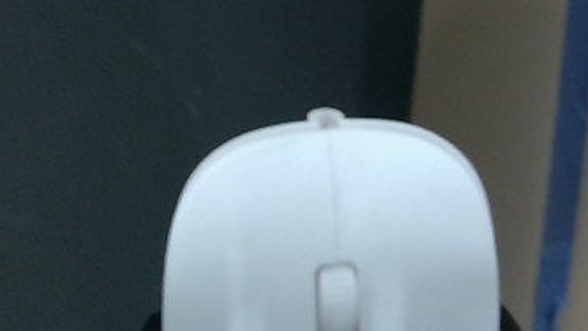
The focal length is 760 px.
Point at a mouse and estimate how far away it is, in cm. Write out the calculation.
Position in the image: (332, 309)
Edge pixels: (164, 285), (497, 285)
Size in the image = 497 − 164 = 333 px
Actual size ≈ 5.6 cm
Distance = focal length × actual size / size in the image = 760 × 5.6 / 333 = 12.8 cm
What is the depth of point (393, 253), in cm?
12.3
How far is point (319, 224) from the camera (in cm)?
12.2
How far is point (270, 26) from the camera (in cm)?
21.2
